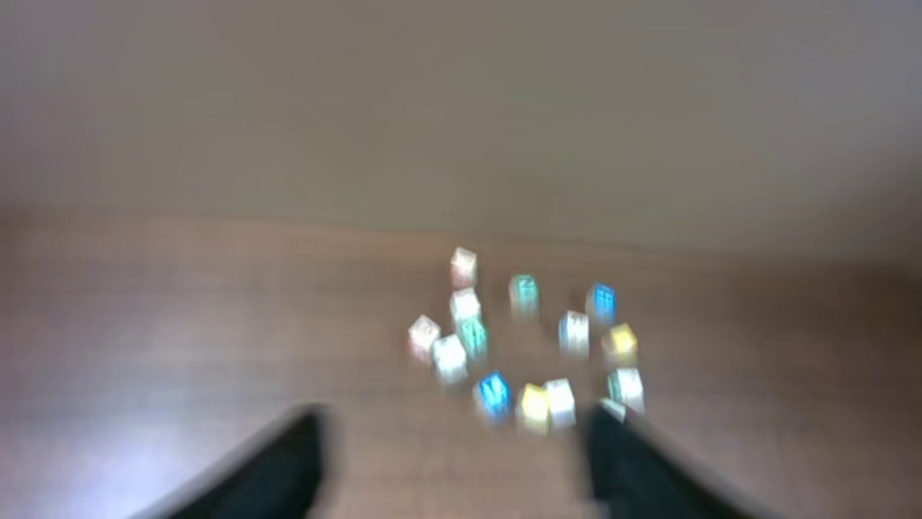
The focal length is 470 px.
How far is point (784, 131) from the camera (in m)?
0.565
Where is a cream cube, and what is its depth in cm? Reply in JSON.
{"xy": [562, 404], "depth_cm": 57.1}
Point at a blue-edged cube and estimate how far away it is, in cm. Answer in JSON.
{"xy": [491, 389], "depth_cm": 57.7}
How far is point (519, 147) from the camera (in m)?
0.552
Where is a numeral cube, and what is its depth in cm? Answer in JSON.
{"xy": [424, 330], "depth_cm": 62.6}
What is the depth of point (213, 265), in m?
0.625
